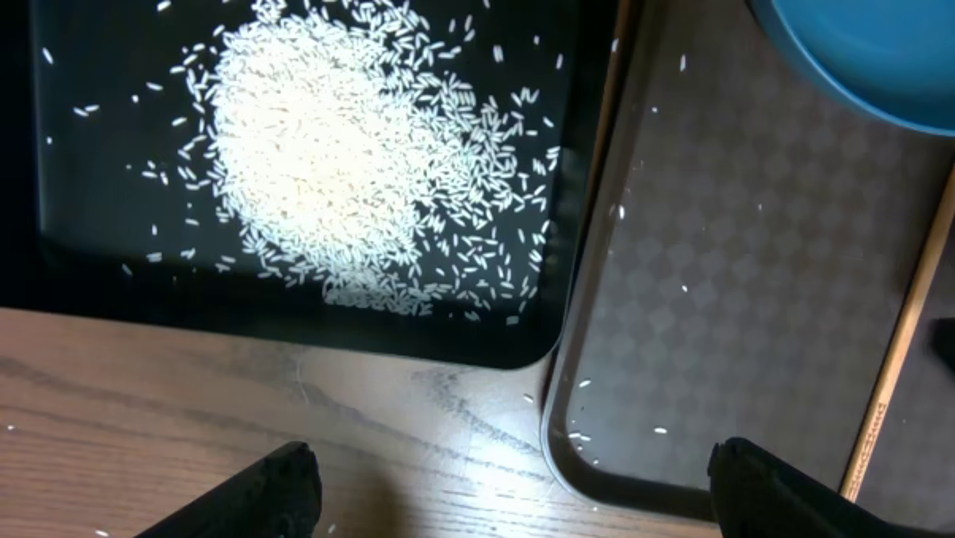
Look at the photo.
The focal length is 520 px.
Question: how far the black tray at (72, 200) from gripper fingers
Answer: 27.4 cm

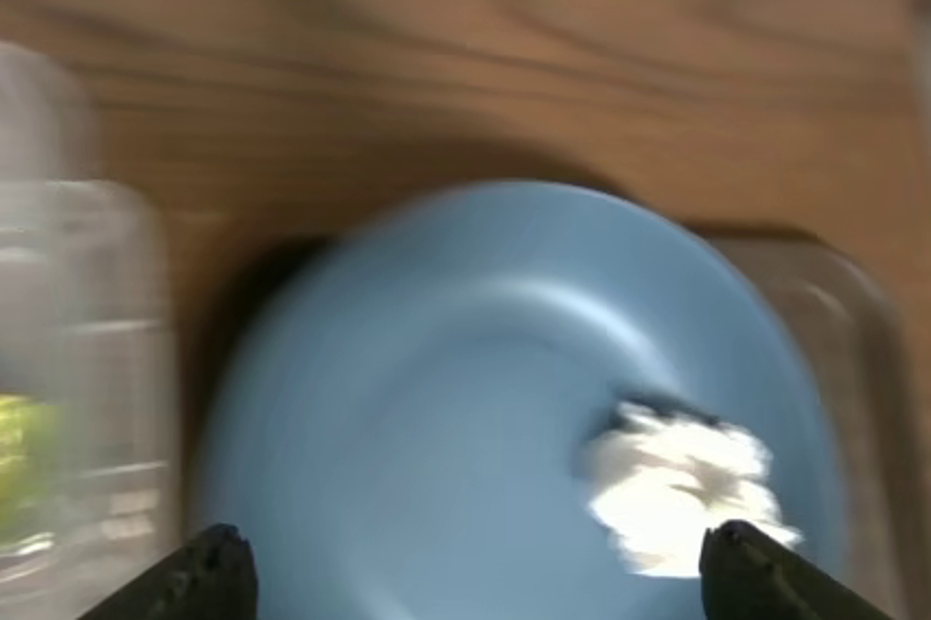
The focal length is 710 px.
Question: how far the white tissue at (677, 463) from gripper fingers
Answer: 17.6 cm

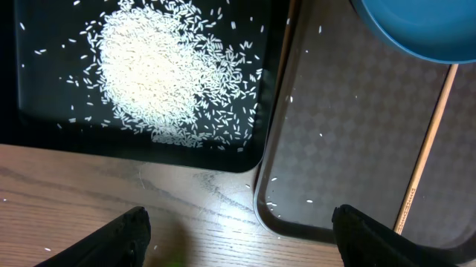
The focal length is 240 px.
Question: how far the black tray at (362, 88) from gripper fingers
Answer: 22.5 cm

